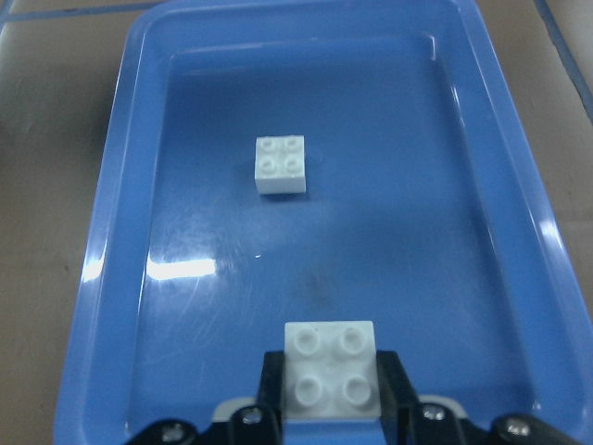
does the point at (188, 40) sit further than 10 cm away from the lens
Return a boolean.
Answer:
True
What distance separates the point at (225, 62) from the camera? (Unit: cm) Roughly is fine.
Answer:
About 35 cm.
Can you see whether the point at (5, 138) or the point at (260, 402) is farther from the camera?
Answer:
The point at (5, 138).
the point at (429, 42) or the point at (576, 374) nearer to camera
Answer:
The point at (576, 374).
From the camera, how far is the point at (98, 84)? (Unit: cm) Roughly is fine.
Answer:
About 35 cm.
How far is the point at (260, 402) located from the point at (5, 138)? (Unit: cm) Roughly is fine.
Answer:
About 32 cm.
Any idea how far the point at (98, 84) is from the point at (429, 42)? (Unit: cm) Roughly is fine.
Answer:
About 27 cm.
